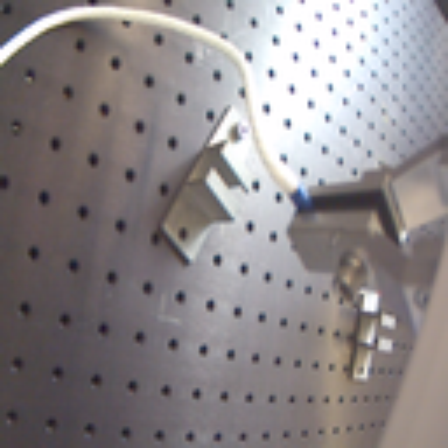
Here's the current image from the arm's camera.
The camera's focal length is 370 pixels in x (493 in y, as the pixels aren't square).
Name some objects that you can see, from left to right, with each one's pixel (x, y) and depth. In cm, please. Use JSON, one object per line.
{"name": "silver metal bracket", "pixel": [218, 176], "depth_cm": 22.8}
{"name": "small metal block", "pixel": [365, 355], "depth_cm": 36.0}
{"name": "small metal block", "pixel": [369, 327], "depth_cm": 36.0}

